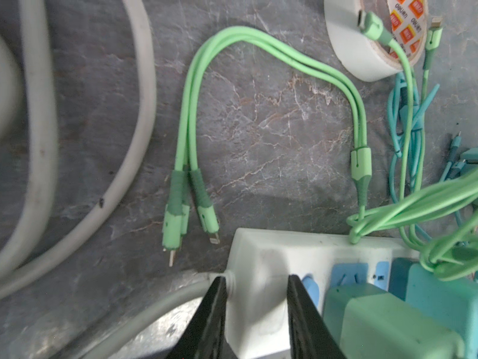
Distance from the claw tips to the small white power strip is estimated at 0.02 meters.
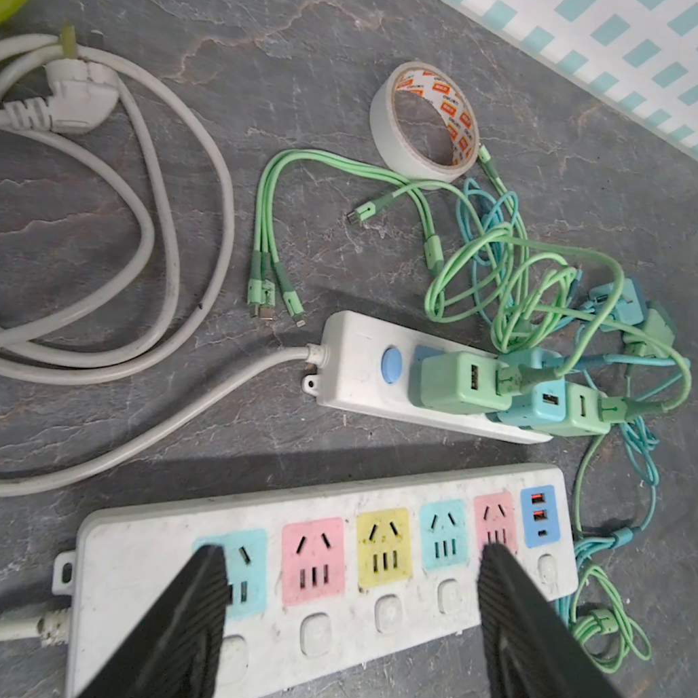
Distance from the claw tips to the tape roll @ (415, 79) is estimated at 0.35 meters.
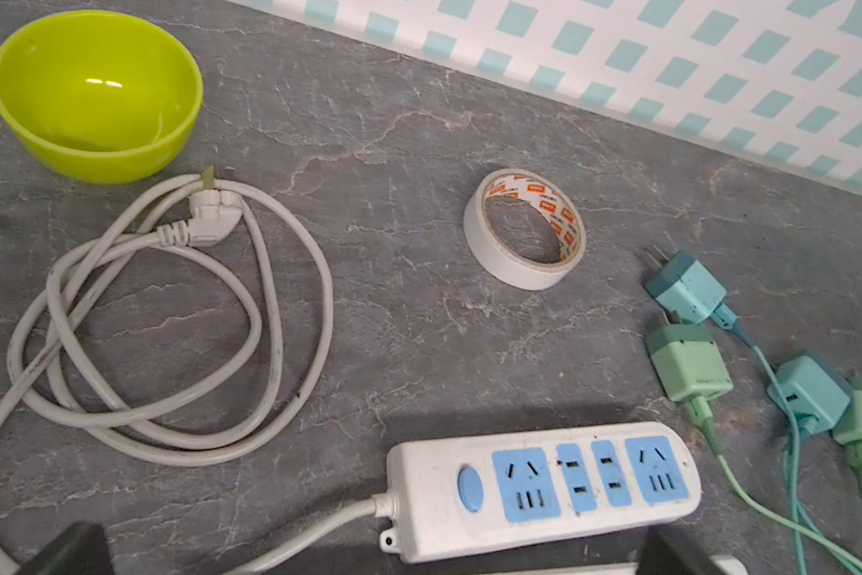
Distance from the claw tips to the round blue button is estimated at 0.21 meters.
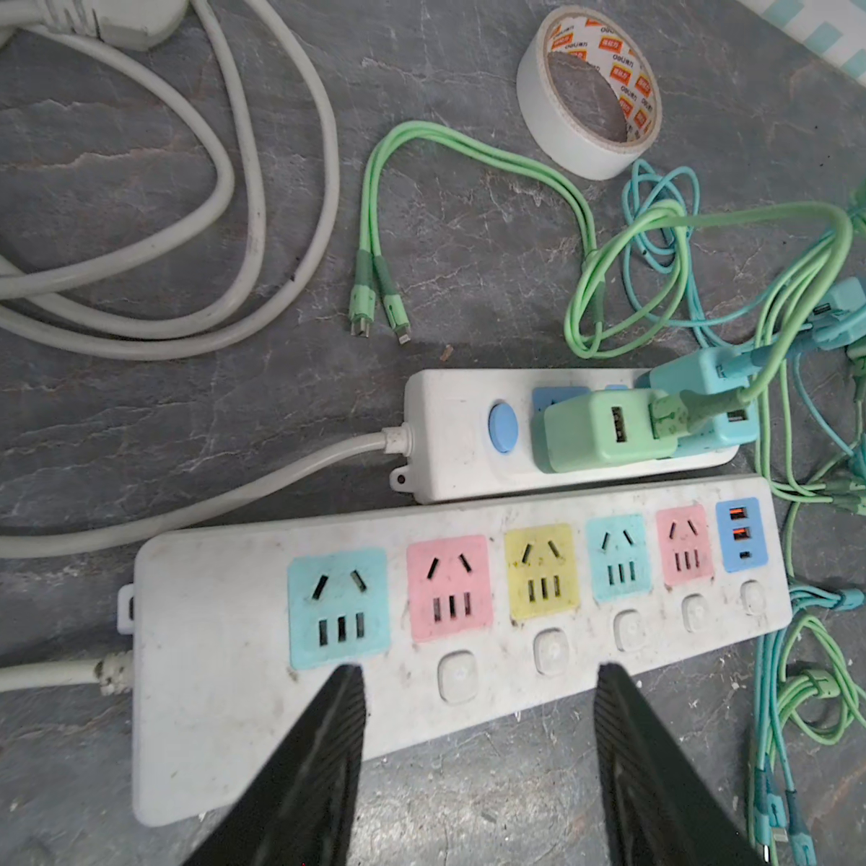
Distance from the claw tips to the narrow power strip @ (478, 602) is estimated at 0.09 meters.
